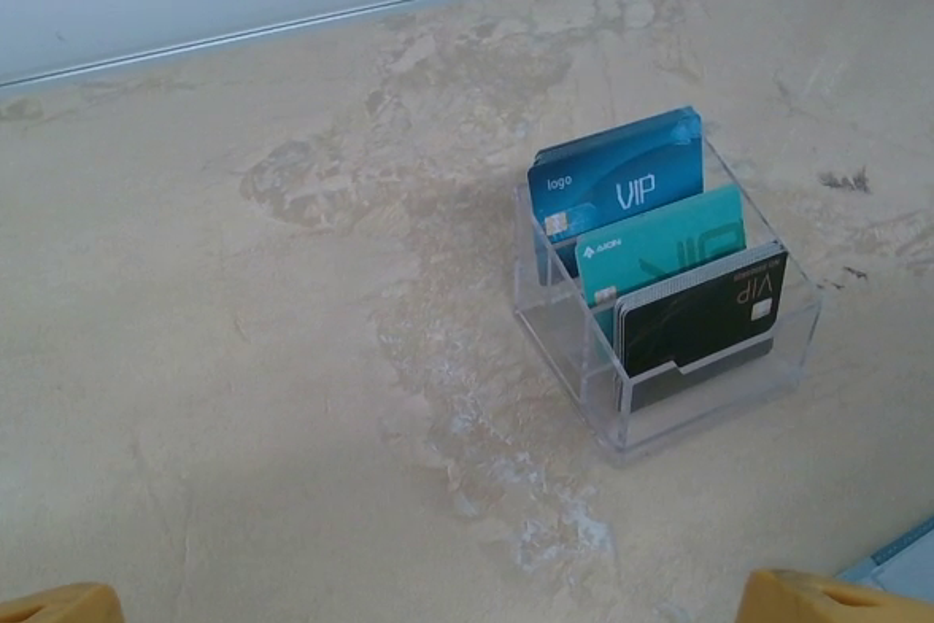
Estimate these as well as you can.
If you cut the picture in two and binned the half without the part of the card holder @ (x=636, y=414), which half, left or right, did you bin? left
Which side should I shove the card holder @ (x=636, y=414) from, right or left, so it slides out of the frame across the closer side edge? left
